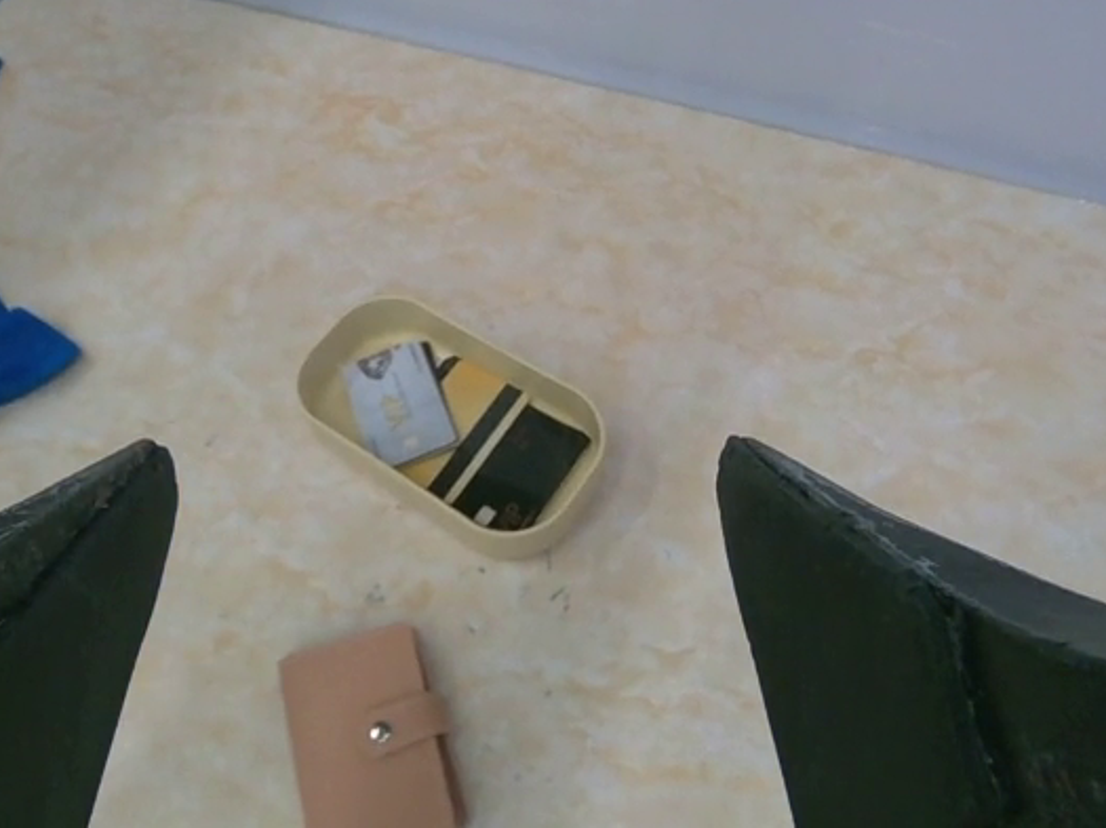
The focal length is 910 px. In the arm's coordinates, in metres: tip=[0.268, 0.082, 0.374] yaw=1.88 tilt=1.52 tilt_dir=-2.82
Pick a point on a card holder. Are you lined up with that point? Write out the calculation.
Card holder: pixel (367, 713)
Where the gripper would land if lowered vertically: (532, 822)
Gap right in the picture ≈ -0.079 m
Gap up in the picture ≈ 0.046 m
Picture right, in the arm's axes = (cos(yaw), sin(yaw)) = (cos(1.88), sin(1.88)) = (-0.304, 0.953)
Picture up, in the arm's axes = (-sin(yaw), cos(yaw)) = (-0.953, -0.304)
Move = gap right * picture right + gap up * picture up = -0.079 * (-0.304, 0.953) + 0.046 * (-0.953, -0.304) = (-0.020, -0.089) m
Goal = tip + move = (0.268, 0.082) + (-0.020, -0.089) = (0.248, -0.007) m
Distance to move = sqrt((-0.020)^2 + (-0.089)^2) = 0.091 m
Lined up (within 0.02 m)? 0.091 >= 0.02, so no
